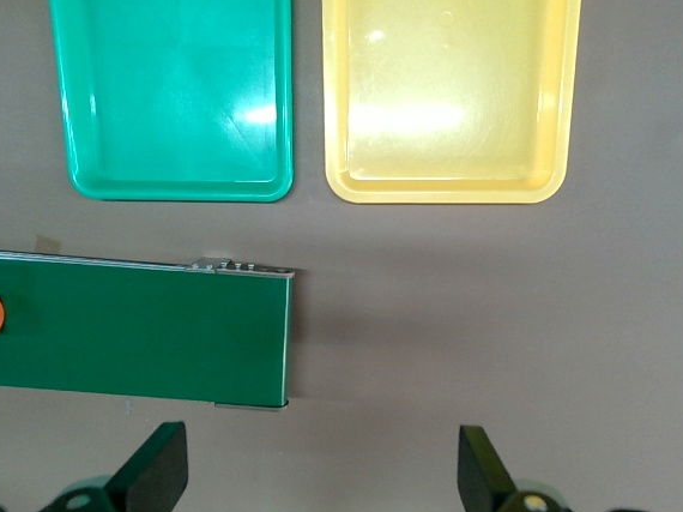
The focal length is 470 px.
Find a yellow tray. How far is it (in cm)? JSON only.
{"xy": [448, 71], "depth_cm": 51.1}
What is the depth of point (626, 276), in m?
0.554
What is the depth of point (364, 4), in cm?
49.7
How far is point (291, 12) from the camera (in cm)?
49.9
